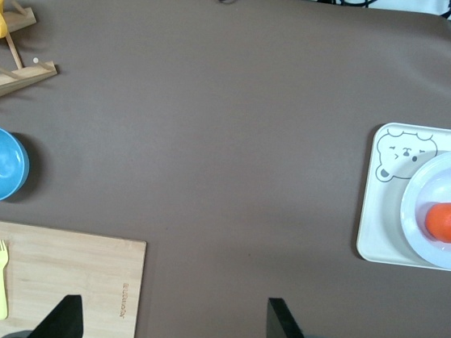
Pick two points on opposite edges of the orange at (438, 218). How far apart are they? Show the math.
True size: about 6.7 cm
Endpoints: (438, 203), (438, 239)
Size in pixels = 239 - 203 = 36 px
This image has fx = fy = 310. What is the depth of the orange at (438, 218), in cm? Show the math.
Distance from the camera = focal length * true size / size in pixels = 310 * 6.7 / 36 = 57.7 cm
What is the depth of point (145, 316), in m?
0.62
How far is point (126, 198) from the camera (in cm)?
60.2
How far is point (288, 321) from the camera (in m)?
0.12
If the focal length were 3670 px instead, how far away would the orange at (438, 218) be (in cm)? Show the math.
Distance from the camera = focal length * true size / size in pixels = 3670 * 6.7 / 36 = 683.0 cm
